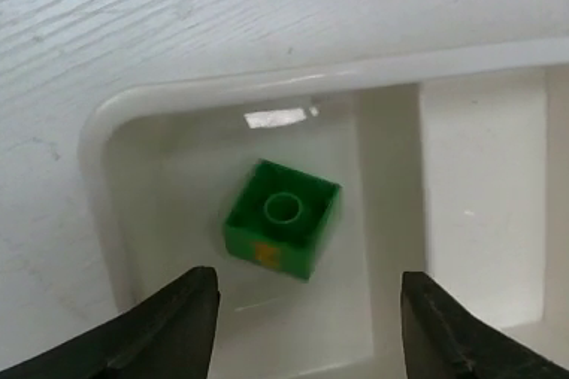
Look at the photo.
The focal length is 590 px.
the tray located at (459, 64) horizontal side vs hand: right
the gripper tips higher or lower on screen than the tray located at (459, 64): lower
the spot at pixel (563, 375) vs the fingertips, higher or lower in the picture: lower
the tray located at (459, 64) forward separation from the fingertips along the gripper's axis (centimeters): 4
